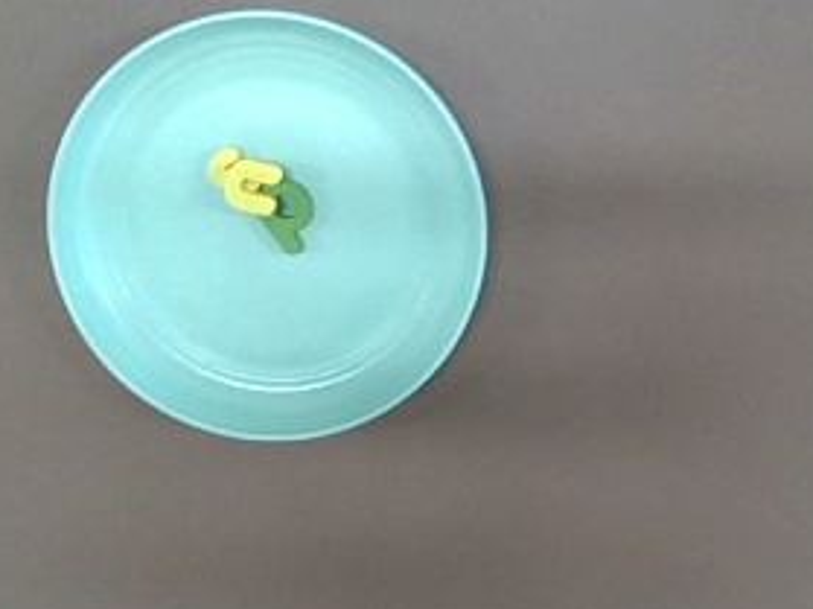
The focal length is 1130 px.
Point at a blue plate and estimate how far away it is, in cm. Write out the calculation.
Location: (249, 339)
Opposite edges: (48, 225), (485, 225)
Apparent size = 485 - 48 = 437 px
Actual size ≈ 19.8 cm
Depth = focal length × actual size / apparent size = 1130 × 19.8 / 437 = 51.2 cm
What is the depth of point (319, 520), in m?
0.562
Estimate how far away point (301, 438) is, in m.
0.533
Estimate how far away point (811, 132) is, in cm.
51.2
